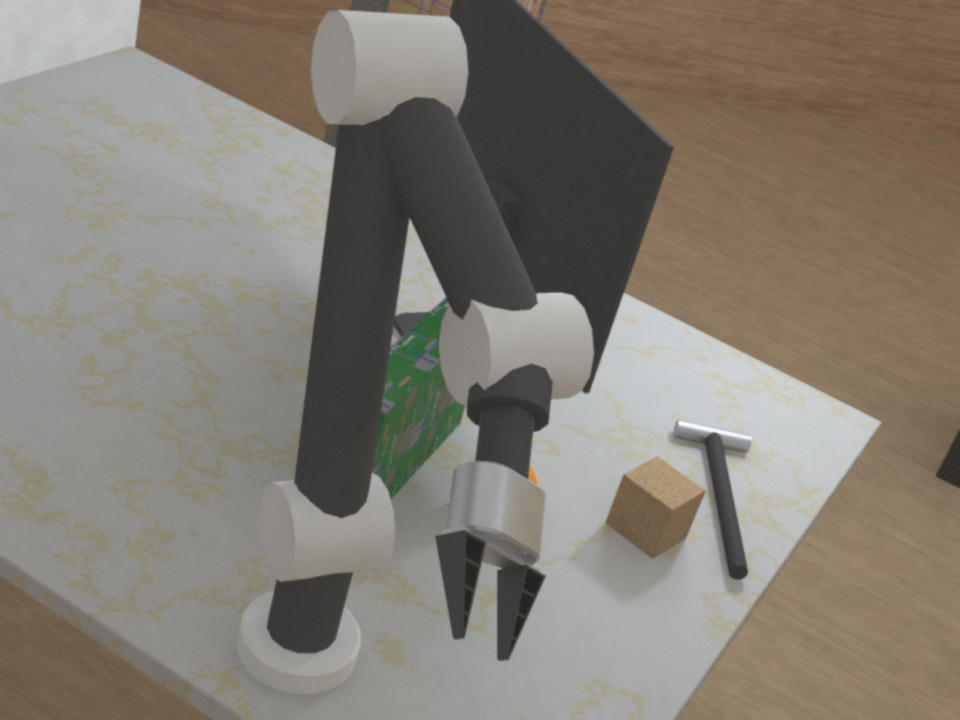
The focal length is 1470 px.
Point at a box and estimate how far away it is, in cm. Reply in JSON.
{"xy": [654, 507], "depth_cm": 185.6}
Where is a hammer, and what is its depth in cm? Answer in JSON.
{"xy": [721, 485], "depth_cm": 201.4}
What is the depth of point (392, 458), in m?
1.777
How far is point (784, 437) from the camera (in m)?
2.201
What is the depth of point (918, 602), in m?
3.177
